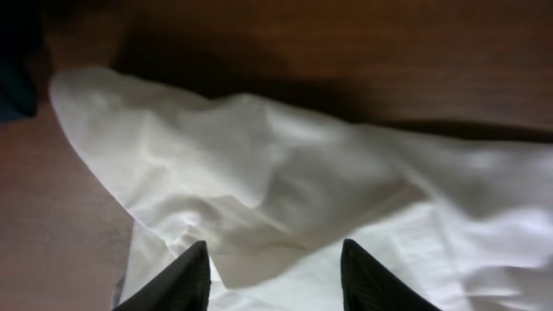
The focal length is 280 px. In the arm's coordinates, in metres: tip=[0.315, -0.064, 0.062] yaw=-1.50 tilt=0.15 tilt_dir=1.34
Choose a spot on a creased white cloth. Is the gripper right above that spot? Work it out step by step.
Creased white cloth: pixel (240, 172)
Spot straight below the gripper: (290, 183)
Error right in the picture ≈ -0.022 m
Error up in the picture ≈ 0.011 m
Picture right, in the arm's axes = (cos(yaw), sin(yaw)) = (cos(-1.50), sin(-1.50)) = (0.071, -0.997)
Picture up, in the arm's axes = (-sin(yaw), cos(yaw)) = (0.997, 0.071)
Move = error right × picture right + error up × picture up = -0.022 × (0.071, -0.997) + 0.011 × (0.997, 0.071) = (0.009, 0.023) m
New position = tip + move = (0.315, -0.064) + (0.009, 0.023) = (0.324, -0.041) m
Distance to move = √(0.009² + 0.023²) = 0.025 m
Lined up (within 0.02 m)? 0.025 ≥ 0.02, so no
